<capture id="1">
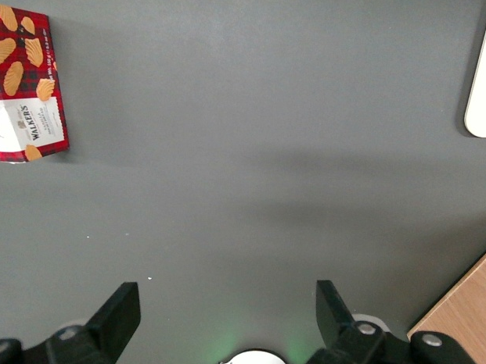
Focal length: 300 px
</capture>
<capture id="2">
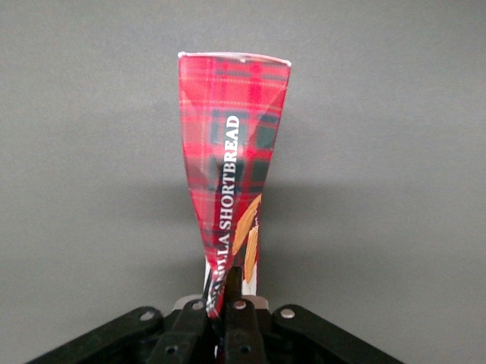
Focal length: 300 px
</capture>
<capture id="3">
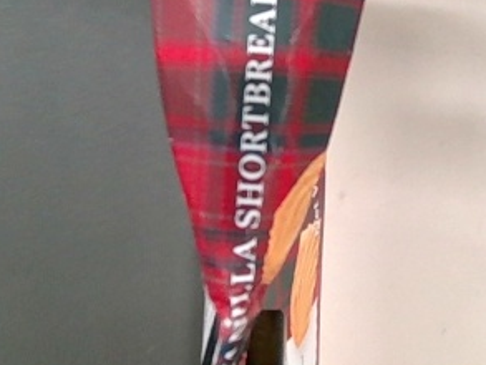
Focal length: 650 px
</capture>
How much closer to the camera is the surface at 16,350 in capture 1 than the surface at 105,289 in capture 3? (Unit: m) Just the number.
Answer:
0.269
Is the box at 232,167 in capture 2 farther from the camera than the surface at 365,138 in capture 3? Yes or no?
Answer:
No.
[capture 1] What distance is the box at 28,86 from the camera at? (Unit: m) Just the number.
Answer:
0.464
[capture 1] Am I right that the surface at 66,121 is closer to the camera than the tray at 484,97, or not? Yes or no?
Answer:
No.
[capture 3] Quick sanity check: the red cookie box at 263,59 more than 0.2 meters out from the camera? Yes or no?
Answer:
No.
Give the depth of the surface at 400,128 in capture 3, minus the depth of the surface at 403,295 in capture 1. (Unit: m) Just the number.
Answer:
-0.260
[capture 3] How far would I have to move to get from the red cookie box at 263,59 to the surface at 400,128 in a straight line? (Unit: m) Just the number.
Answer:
0.250
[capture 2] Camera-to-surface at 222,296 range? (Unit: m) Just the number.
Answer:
0.122
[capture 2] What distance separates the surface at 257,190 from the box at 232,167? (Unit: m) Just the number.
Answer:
0.013
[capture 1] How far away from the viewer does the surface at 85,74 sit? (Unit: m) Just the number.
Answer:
0.503
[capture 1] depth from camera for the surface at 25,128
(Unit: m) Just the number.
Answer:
0.461
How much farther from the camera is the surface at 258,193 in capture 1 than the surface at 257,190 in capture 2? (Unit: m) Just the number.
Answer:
0.442
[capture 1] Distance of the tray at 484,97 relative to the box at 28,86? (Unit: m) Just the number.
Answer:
0.693
